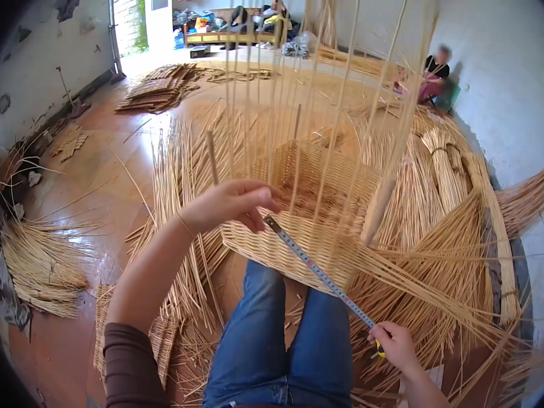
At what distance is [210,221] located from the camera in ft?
0.918

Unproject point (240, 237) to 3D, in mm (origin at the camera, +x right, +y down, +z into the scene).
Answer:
(-95, 99, 615)

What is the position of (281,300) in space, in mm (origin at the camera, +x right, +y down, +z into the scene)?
(22, 268, 539)

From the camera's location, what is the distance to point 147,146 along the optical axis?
1.372 m

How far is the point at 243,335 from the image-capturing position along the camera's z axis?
1.400ft

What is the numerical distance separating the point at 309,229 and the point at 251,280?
0.247 metres

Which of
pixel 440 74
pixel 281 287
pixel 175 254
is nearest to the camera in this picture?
pixel 175 254

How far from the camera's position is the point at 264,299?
50.1cm

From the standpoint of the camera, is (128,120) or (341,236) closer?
(341,236)

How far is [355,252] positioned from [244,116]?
153.9 centimetres

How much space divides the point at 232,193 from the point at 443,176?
1805 millimetres

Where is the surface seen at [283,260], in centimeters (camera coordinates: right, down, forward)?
(3.1, 15.4, 55.9)

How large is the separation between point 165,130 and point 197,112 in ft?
1.092

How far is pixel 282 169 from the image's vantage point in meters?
0.944

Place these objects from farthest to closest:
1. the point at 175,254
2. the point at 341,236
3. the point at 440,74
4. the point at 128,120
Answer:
1. the point at 440,74
2. the point at 128,120
3. the point at 341,236
4. the point at 175,254

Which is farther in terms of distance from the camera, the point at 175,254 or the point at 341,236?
the point at 341,236

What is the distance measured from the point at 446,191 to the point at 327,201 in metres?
1.189

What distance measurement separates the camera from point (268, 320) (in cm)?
46.4

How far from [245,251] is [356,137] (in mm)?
1362

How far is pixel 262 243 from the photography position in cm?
57.1

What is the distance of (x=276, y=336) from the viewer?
45.9 centimetres

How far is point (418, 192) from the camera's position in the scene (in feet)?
3.912
